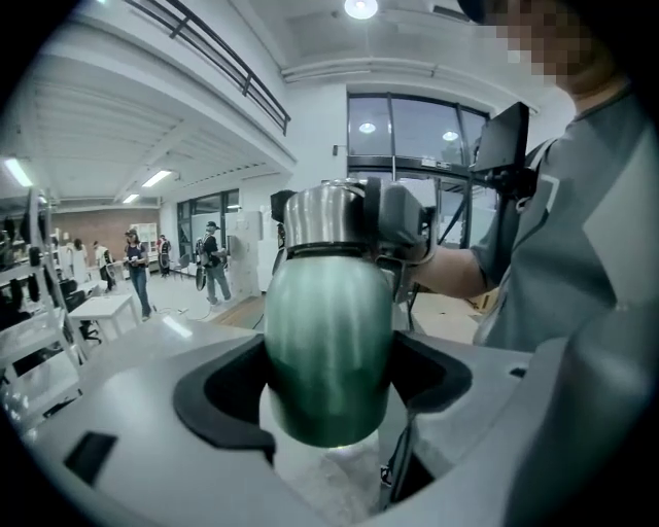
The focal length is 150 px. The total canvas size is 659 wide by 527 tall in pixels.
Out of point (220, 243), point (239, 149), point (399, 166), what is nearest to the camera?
point (239, 149)

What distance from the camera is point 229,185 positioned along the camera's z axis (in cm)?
337.8

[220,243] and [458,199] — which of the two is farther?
[220,243]

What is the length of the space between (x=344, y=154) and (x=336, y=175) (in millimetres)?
452

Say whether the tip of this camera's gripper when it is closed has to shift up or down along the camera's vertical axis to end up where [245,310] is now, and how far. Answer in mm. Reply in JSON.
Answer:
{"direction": "down", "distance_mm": 807}

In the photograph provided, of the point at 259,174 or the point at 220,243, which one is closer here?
the point at 259,174

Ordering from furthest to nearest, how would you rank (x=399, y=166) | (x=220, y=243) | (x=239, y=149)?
(x=220, y=243) → (x=399, y=166) → (x=239, y=149)

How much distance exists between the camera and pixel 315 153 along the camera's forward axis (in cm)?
273.2

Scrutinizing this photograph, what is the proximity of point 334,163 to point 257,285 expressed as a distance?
2888 mm

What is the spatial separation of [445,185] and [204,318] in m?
5.20

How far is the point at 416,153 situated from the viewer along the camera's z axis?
2.57 meters

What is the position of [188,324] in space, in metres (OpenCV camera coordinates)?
(-0.736, 0.341, 0.624)

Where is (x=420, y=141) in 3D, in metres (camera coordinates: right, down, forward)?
(1.948, -2.511, 2.502)

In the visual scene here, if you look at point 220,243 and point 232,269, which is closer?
point 232,269

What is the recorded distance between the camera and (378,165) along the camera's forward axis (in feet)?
9.07

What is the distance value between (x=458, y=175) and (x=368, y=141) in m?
2.03

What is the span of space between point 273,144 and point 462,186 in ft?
12.35

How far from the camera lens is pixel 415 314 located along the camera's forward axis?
2.21 m

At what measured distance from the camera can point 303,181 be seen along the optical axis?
2890 mm

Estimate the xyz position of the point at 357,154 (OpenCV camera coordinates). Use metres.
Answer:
(0.619, -2.199, 2.833)

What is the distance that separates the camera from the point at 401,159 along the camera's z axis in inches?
104.18

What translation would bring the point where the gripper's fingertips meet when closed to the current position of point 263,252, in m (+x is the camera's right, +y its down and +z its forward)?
(-1.245, -0.204, 2.723)

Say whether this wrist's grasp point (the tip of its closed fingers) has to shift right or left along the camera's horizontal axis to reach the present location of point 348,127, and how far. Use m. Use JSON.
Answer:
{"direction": "right", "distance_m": 0.439}

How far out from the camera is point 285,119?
8.374 feet

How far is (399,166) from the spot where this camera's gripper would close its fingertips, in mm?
3532

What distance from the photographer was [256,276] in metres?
3.00

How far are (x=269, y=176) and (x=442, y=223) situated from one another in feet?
12.48
